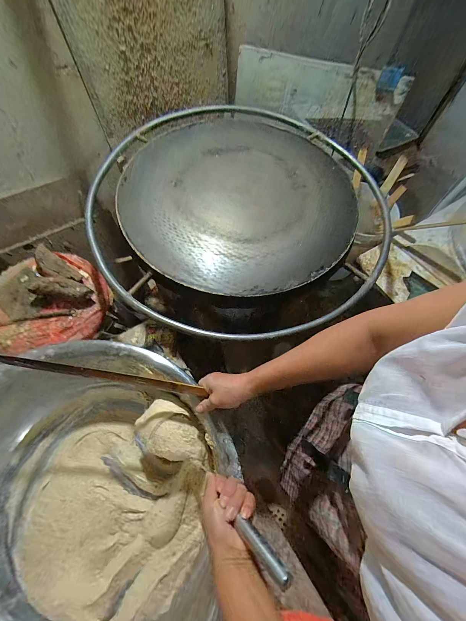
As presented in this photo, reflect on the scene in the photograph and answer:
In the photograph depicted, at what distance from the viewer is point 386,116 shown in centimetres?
92.1

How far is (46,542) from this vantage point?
0.487 meters

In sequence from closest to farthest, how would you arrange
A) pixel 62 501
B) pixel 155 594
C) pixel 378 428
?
pixel 378 428
pixel 155 594
pixel 62 501

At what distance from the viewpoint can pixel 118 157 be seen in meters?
0.798

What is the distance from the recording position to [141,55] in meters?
0.755

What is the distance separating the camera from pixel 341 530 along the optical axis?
1.372ft

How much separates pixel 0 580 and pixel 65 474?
200 mm

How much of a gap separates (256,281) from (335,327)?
217 mm

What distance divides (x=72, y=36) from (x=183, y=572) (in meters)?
1.266

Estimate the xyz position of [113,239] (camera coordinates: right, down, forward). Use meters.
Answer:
(-0.523, -0.310, 1.065)

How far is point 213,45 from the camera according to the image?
834mm

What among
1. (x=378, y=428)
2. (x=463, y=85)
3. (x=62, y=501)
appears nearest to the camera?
(x=378, y=428)

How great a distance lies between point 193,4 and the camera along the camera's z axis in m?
0.753

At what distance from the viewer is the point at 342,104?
888mm

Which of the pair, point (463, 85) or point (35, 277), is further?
point (463, 85)

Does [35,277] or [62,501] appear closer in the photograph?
[62,501]

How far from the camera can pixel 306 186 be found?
0.706 meters

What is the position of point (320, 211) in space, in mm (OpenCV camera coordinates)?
(235, -264, 651)

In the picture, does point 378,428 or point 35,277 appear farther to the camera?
point 35,277

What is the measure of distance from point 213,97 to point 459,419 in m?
1.213

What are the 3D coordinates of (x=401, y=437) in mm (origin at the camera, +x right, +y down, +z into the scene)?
(166, 125, 241)

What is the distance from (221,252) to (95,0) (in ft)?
2.433

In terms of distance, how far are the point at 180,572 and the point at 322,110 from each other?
140.8 centimetres
